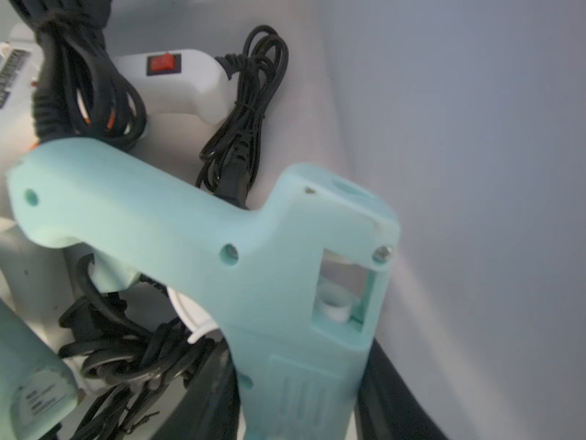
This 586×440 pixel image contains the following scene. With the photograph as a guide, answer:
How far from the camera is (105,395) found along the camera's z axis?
5.58 inches

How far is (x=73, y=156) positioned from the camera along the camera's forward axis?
6.7 cm

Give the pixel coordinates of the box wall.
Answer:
(506, 191)

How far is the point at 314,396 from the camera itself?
0.244 ft

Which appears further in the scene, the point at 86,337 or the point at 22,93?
the point at 86,337

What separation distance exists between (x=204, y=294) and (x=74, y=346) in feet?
0.319

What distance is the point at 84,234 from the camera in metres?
0.066

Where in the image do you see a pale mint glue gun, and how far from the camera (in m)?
(202,235), 0.064 m

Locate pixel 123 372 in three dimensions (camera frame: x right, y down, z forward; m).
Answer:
(-0.077, 0.065, 0.113)

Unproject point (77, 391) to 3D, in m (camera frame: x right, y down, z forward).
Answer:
(-0.100, 0.074, 0.114)

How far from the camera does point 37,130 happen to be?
0.072 m

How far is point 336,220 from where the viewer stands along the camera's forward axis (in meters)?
0.061

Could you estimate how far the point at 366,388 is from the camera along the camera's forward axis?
7.7cm

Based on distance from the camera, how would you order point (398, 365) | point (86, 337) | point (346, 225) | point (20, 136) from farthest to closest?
1. point (398, 365)
2. point (86, 337)
3. point (20, 136)
4. point (346, 225)

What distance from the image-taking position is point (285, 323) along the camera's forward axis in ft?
0.225

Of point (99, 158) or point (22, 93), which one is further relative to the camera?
point (22, 93)

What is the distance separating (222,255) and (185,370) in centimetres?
9.9

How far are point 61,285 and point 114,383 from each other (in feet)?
0.255

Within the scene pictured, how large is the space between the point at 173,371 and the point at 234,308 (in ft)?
0.269
